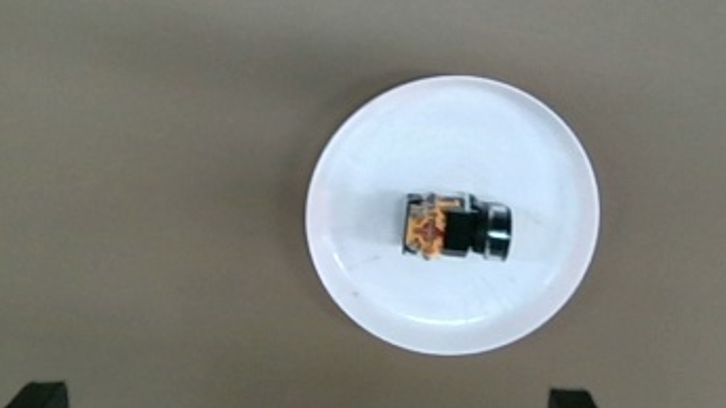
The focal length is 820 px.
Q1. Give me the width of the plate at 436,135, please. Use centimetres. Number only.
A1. 18.5

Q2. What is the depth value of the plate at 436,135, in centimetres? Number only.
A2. 51.6

